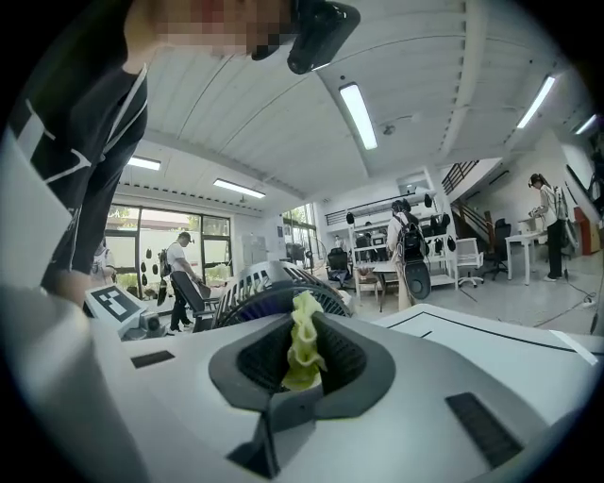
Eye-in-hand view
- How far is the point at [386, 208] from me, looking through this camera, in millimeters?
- 2836 mm
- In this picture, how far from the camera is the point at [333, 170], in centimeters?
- 305.9 cm
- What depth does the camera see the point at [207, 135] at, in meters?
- 1.574 m
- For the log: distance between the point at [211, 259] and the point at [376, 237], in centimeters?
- 437.0 cm
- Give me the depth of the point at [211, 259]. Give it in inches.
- 146.7 in
